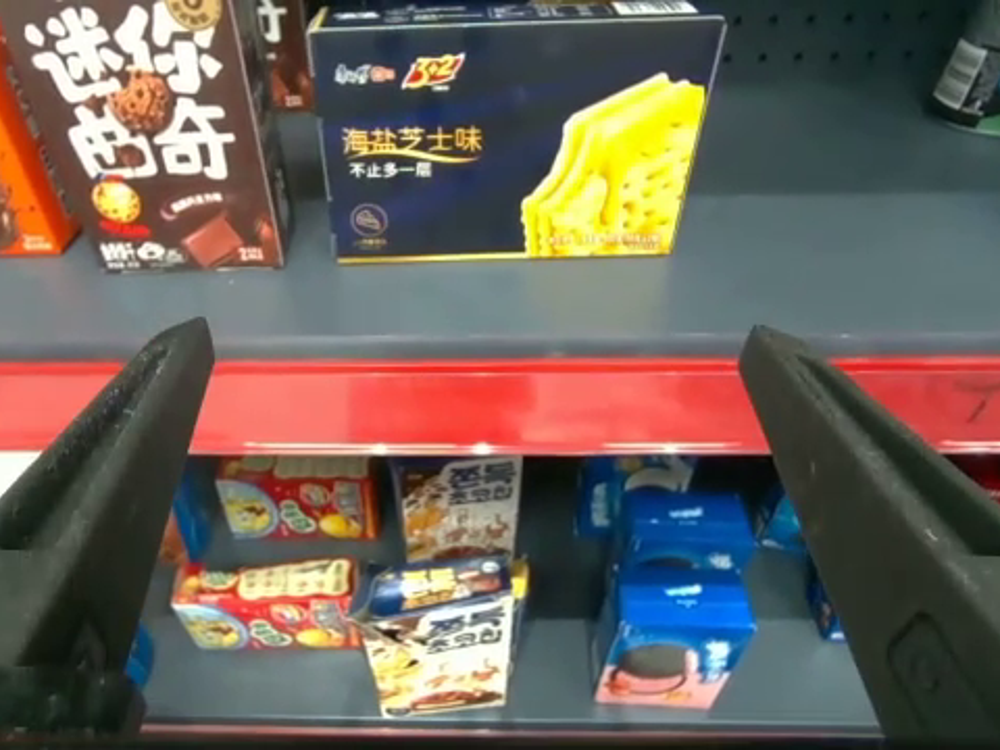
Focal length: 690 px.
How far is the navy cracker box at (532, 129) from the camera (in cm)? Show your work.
Real size: about 15.9 cm
Edge pixels: (322, 134), (699, 126)
Size in pixels = sqrt((699 - 322)^2 + (134 - 126)^2) = 377 px
Distance from the camera = focal length * real size / size in pixels = 690 * 15.9 / 377 = 29.1 cm
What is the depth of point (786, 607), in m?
0.62
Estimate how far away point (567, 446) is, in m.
0.29
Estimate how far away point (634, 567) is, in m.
0.52
